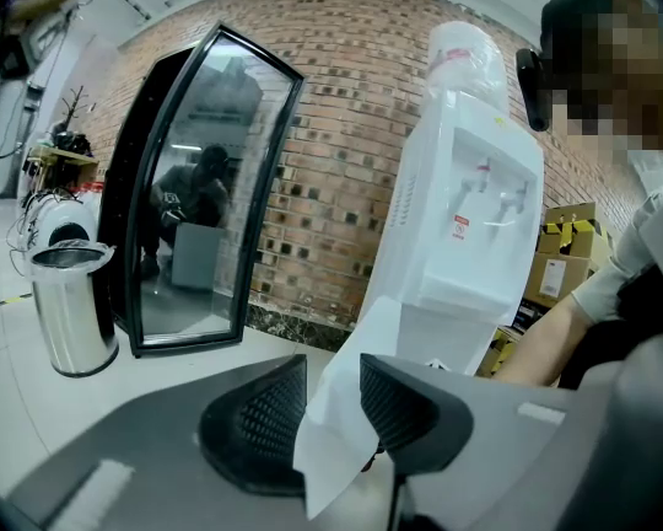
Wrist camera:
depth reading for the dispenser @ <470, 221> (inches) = 12.2
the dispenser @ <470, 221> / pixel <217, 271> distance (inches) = 28.1
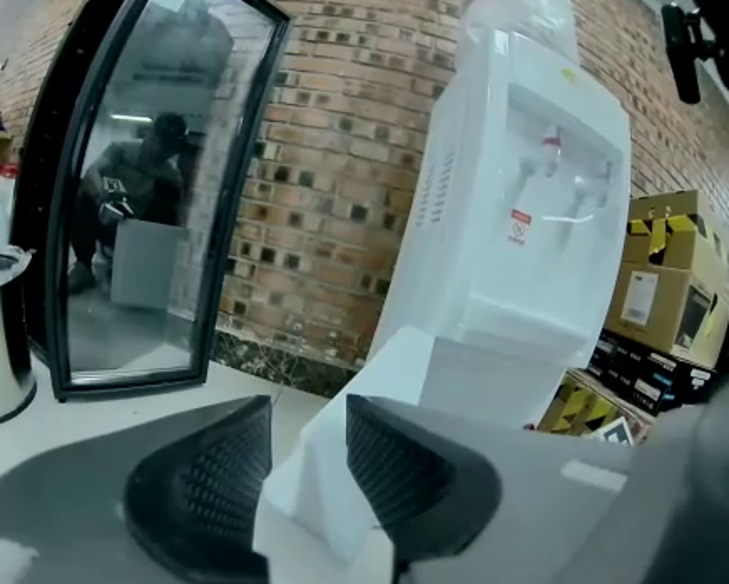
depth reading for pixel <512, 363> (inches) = 14.5
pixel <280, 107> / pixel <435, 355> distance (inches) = 29.6
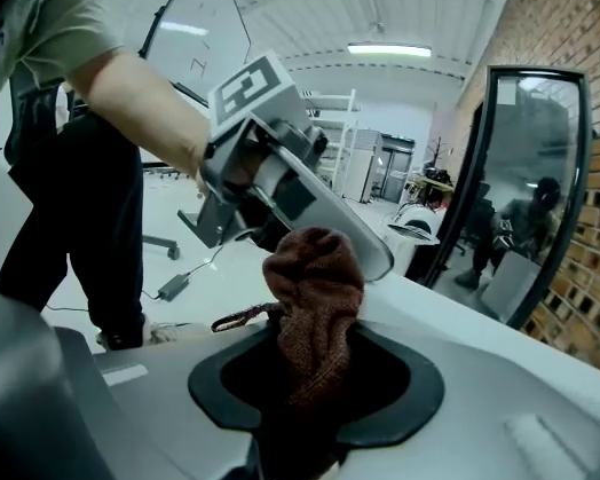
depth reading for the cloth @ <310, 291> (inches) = 3.5
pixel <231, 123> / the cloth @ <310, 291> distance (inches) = 4.7
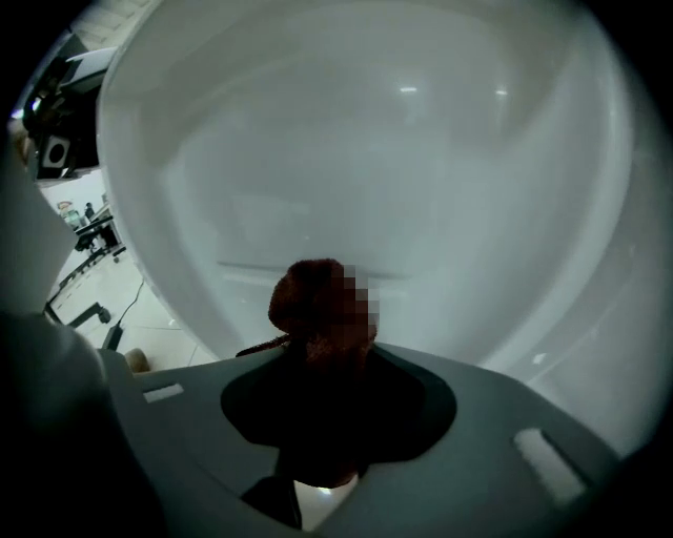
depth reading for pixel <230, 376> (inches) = 1.9
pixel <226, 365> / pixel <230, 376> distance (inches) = 0.4
